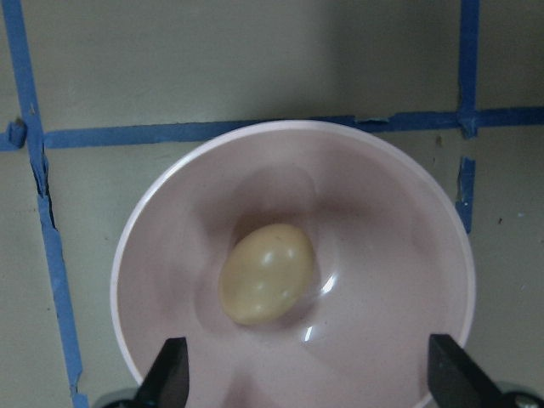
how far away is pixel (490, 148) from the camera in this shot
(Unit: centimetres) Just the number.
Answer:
22.0
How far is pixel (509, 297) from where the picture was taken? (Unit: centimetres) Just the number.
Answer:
23.9
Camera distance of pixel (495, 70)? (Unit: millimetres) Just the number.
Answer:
212
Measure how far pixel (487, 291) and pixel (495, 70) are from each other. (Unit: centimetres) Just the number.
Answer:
12.8
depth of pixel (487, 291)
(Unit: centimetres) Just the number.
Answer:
23.8
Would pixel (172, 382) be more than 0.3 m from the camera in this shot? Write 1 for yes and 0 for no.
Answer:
0
